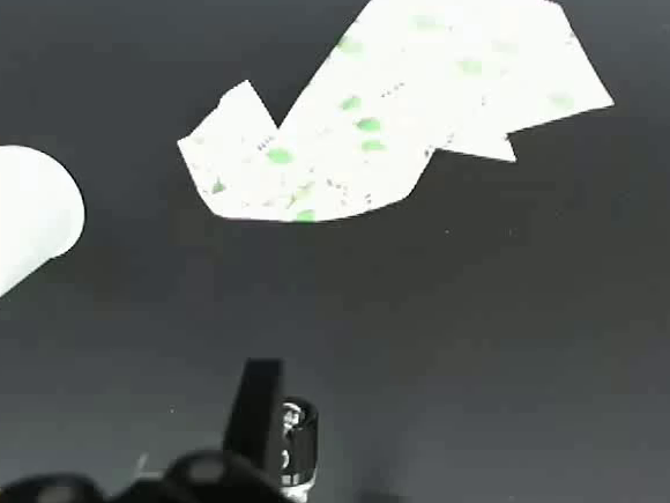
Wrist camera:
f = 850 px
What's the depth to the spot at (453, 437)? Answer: Around 0.701 meters
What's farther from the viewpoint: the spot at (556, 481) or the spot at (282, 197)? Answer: The spot at (556, 481)
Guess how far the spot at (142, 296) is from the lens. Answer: Around 0.665 meters
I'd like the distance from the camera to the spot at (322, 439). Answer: Around 0.714 meters
